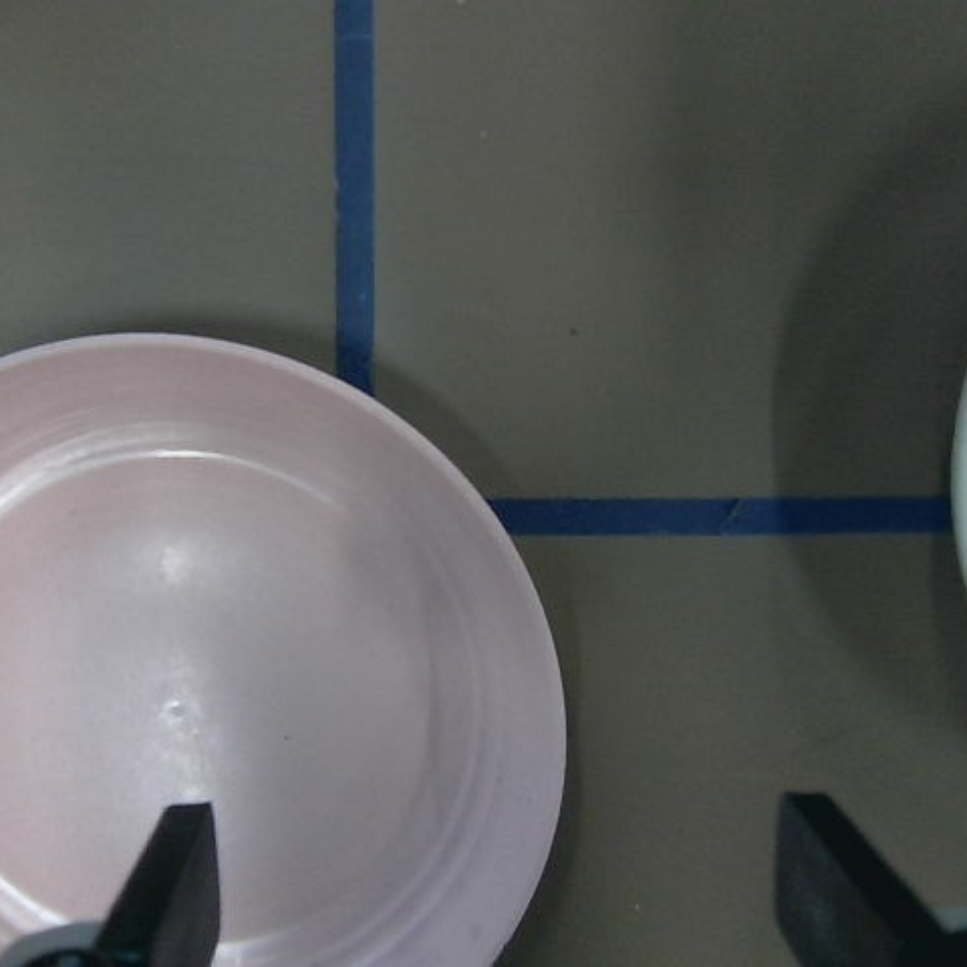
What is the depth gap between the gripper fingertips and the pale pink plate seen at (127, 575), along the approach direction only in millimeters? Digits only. 88
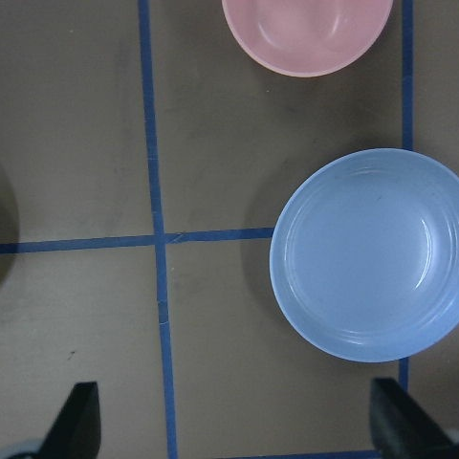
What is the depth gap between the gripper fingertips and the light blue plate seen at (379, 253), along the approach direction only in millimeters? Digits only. 270
